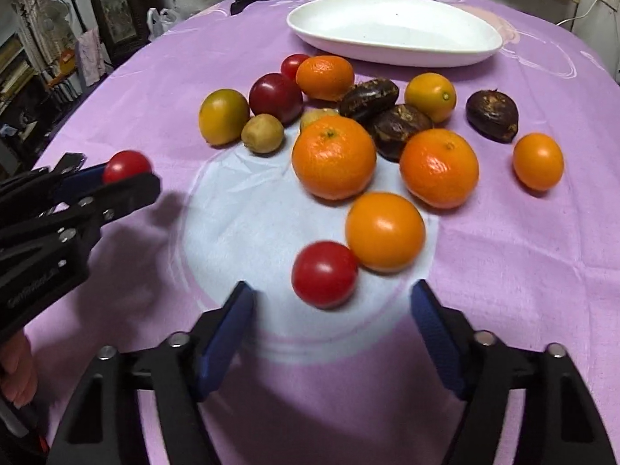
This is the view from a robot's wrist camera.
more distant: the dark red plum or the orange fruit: The dark red plum.
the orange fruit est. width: 3.6 cm.
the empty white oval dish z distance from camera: 19.2 cm.
